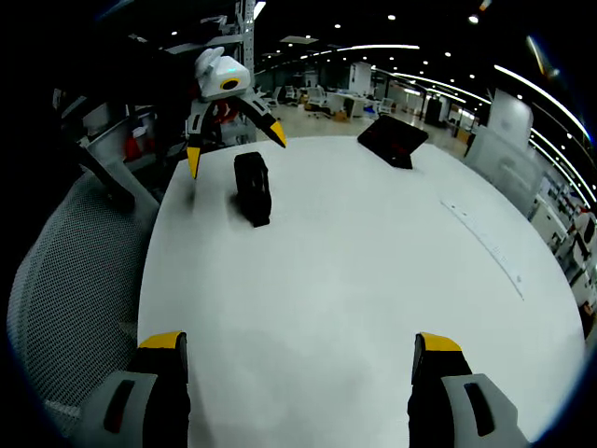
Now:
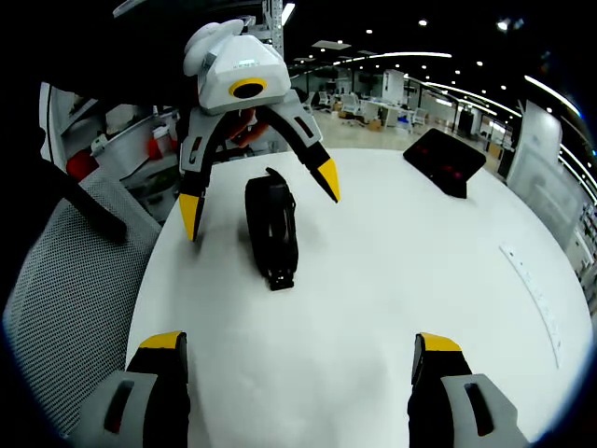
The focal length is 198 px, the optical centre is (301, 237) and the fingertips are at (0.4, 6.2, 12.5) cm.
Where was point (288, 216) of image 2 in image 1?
[264, 175]
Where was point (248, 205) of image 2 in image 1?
[236, 168]
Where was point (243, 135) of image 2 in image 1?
[222, 119]
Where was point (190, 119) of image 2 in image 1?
[192, 105]
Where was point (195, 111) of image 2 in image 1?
[195, 100]
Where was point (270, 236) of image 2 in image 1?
[253, 186]
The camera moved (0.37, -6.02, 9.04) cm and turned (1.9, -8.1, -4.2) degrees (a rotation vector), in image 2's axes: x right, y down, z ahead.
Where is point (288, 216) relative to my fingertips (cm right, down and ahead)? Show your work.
In image 1: (264, 175)
Lens distortion: too large to triangulate
Estimated depth ≈ 18.0 cm
Right of the camera = (x − centre x) × depth ÷ focal length = (288 − 301) × 18.0 ÷ 198 = -1.2 cm
Down from the camera = (y − centre y) × depth ÷ focal length = (216 − 237) × 18.0 ÷ 198 = -1.9 cm
Offset = (right, down, depth) − fingertips = (-1.2, -1.9, 18.0) − (0.4, 6.2, 12.5) = (-1.6, -8.1, 5.5) cm
Between the fingers? no
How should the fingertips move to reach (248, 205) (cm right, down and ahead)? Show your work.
In image 1: (236, 168)
Lens distortion: too large to triangulate
Estimated depth ≈ 18.8 cm
Right of the camera ≈ -5.2 cm
Down from the camera ≈ -3.1 cm
Offset = (right, down, depth) − fingertips = (-5.2, -3.1, 18.8) − (0.4, 6.2, 12.5) = (-5.6, -9.3, 6.3) cm
Between the fingers? no
